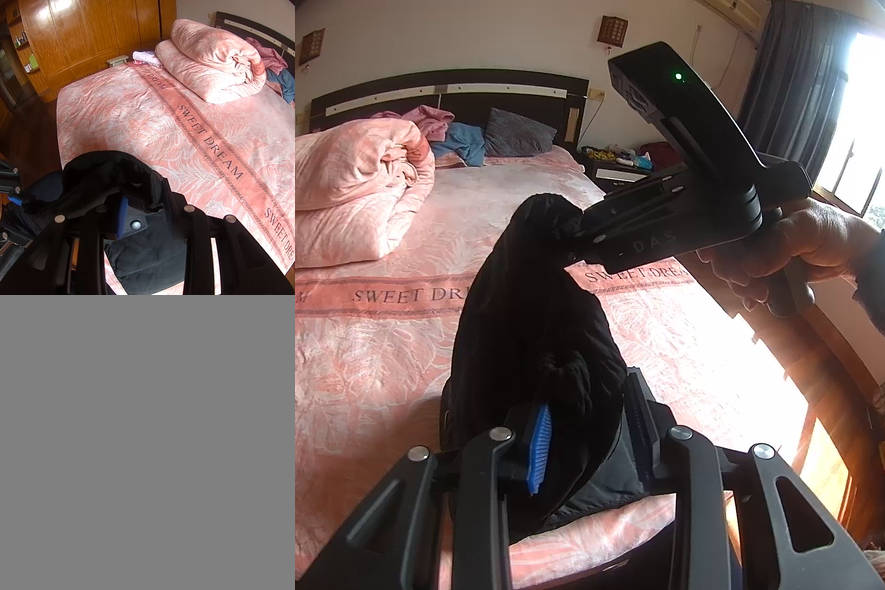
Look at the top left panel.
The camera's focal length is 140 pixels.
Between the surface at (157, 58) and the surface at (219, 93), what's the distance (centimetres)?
55.3
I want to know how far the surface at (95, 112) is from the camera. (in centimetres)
65.2
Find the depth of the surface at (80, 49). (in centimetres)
143.8
